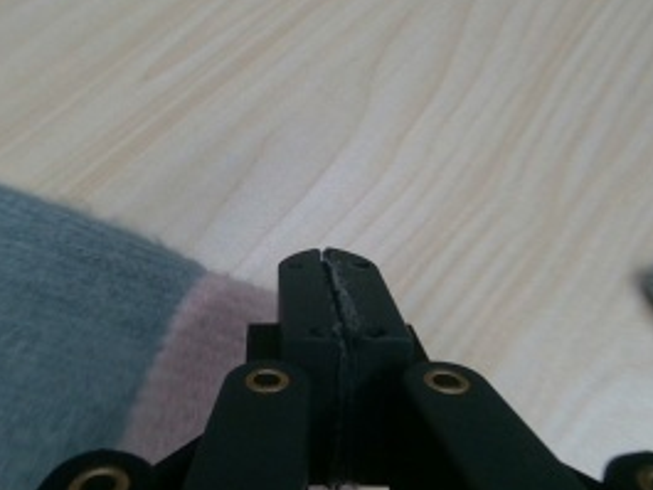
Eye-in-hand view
Verify: the spot at pixel (585, 43) has smaller depth from the camera than the spot at pixel (65, 97). (Y/N)
N.

Please report the distance between the lens and the spot at pixel (30, 252). Answer in metres.
0.139 metres from the camera.

closer to camera: the spot at pixel (526, 242) or the spot at pixel (481, 20)?
That would be the spot at pixel (526, 242).

Can you estimate how far the spot at pixel (526, 242) is from the spot at pixel (585, 43), in metres?
Looks like 0.095 metres.

